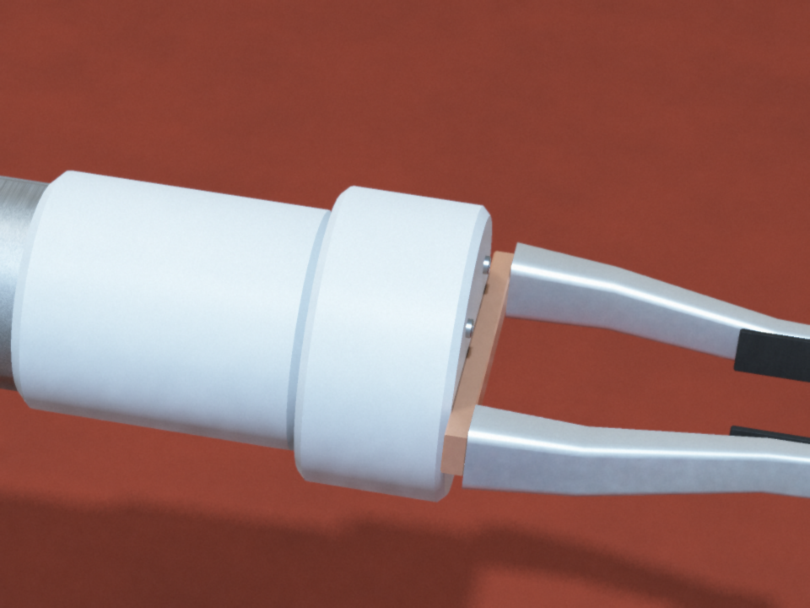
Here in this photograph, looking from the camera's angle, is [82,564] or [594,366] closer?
[82,564]

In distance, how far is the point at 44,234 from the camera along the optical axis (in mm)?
680

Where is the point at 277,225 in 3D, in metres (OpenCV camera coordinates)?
(-0.033, -0.020, 0.684)

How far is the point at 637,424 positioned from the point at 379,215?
0.36 meters

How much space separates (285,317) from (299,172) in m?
0.51

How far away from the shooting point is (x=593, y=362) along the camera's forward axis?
105.6cm

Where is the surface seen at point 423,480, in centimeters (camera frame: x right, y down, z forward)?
(0.5, 4.4, 67.7)

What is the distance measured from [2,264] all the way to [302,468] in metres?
0.09

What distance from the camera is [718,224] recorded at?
115.1cm

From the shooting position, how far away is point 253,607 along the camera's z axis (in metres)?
0.92

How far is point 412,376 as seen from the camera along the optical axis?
26.01 inches

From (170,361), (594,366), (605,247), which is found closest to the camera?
(170,361)

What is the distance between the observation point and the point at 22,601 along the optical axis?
3.013 ft

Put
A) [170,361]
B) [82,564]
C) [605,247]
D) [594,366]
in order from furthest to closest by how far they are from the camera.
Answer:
[605,247] → [594,366] → [82,564] → [170,361]

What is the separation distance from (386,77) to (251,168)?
10.9 centimetres

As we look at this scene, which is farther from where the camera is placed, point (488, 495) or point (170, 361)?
point (488, 495)

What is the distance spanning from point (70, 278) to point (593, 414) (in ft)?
1.26

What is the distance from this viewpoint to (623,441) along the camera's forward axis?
655 mm

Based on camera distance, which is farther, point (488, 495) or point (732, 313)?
point (488, 495)

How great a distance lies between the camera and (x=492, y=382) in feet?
3.42

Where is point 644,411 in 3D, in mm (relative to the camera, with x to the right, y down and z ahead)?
(92, 41, 1027)

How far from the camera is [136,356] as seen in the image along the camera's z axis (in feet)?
2.22

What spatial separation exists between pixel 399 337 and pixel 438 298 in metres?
0.01
